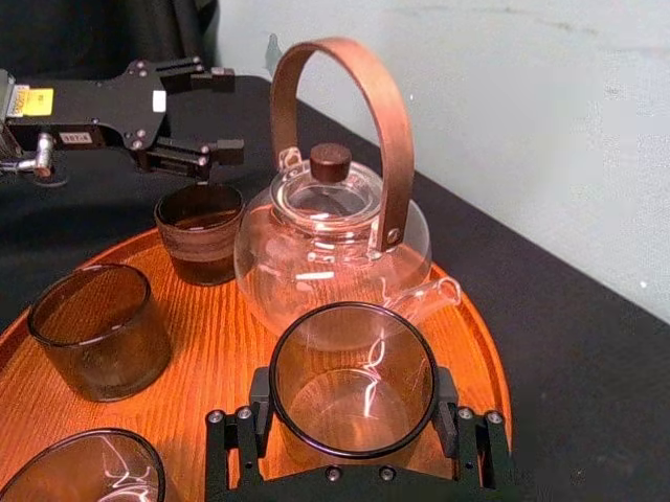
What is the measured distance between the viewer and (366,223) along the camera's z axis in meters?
0.253

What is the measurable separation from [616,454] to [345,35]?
1.724 ft

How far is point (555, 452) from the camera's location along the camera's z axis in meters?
0.246

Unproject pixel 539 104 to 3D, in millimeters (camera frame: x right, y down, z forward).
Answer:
(174, -133, 353)

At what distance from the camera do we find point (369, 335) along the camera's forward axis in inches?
7.80

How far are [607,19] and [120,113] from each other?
0.351 m

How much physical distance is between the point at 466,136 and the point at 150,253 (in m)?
0.335

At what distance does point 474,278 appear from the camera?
0.361 m

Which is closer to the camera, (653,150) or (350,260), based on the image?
(350,260)

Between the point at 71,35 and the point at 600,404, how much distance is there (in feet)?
3.385

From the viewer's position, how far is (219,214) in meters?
0.359

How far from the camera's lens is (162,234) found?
1.038 ft

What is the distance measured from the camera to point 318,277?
0.843 feet

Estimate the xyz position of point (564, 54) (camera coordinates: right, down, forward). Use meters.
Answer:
(0.179, -0.159, 0.321)

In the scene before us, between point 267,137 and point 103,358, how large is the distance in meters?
0.409

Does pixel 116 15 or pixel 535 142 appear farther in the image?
pixel 116 15

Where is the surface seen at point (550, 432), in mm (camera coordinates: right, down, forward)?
(133, 109, 255)

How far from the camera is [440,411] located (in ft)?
0.529

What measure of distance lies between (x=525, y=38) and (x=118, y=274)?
0.367m

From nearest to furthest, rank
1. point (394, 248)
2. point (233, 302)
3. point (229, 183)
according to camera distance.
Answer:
point (394, 248)
point (233, 302)
point (229, 183)

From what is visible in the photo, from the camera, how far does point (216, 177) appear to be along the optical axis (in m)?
0.487

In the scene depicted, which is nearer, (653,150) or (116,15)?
(653,150)

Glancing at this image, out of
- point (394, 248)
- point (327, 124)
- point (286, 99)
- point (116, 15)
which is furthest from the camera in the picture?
point (116, 15)
